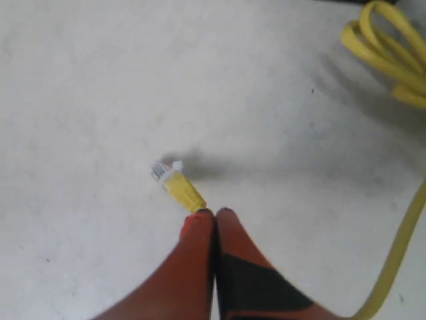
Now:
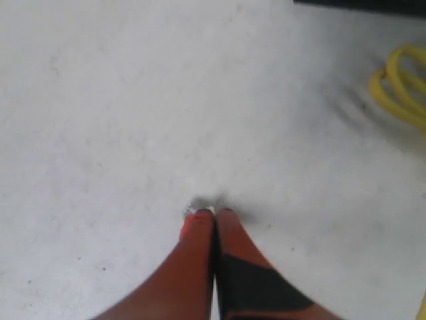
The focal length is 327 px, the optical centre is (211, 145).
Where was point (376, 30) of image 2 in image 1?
[321, 15]
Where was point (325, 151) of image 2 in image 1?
[274, 133]
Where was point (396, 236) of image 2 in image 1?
[347, 220]
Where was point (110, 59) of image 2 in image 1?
[61, 42]
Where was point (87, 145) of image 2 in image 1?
[34, 127]
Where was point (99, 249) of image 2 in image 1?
[41, 235]
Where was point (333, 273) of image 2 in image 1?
[283, 259]
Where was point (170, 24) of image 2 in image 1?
[122, 9]
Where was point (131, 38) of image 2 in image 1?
[83, 22]
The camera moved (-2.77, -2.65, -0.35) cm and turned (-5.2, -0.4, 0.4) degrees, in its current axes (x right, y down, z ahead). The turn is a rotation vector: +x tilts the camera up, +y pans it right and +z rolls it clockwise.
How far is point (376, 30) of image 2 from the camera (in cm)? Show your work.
Match in image 1: (321, 15)
Lens distortion: small
With the camera's turn undone = (321, 15) rotated by (5.2, 0.4, -0.4) degrees = (327, -22)
Shift in y = -22 - 30 = -52 px
Pixels from centre = -22 - 145 = -167 px
Depth = (focal length · move down - pixels from centre · move ahead) / shift = (327 · (-2.65) - (-167) · (-0.35)) / (-52) = (-866.55 - 58.45) / (-52) = -925 / (-52) = 17.8 cm
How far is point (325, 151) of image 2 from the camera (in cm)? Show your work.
Match in image 1: (274, 133)
Lens distortion: small
With the camera's turn undone = (274, 133) rotated by (5.2, 0.4, -0.4) degrees = (277, 103)
Shift in x = 277 - 325 = -48 px
Pixels from centre = 277 - 211 = 66 px
Depth = (focal length · move right - pixels from centre · move ahead) / shift = (327 · (-2.77) - 66 · (-0.35)) / (-48) = (-905.79 - (-23.1)) / (-48) = -882.69 / (-48) = 18.4 cm
